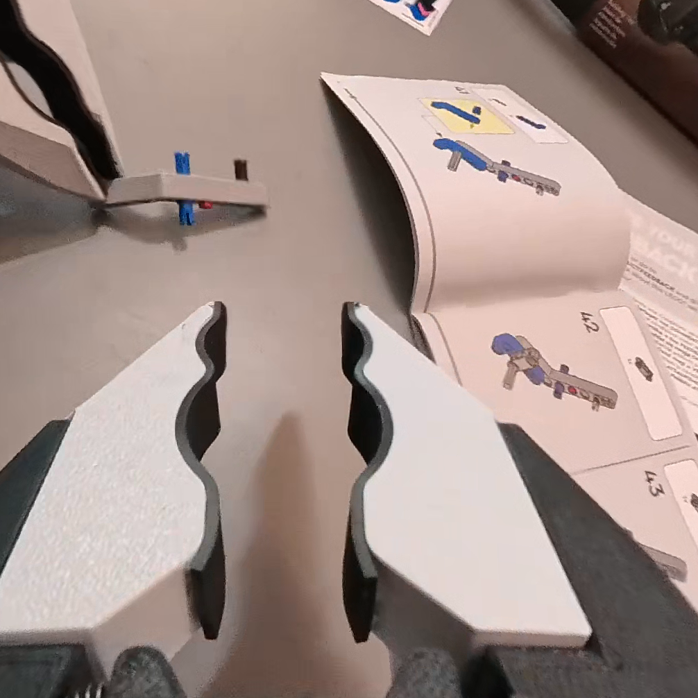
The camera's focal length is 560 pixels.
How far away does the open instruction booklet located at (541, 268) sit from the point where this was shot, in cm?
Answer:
23.3 cm
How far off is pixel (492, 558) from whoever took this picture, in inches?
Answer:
2.9 in
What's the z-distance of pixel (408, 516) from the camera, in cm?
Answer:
7.8 cm
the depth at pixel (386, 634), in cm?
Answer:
7.5 cm
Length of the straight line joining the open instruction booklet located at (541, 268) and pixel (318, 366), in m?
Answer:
0.102 m
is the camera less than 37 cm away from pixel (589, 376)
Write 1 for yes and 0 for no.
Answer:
1
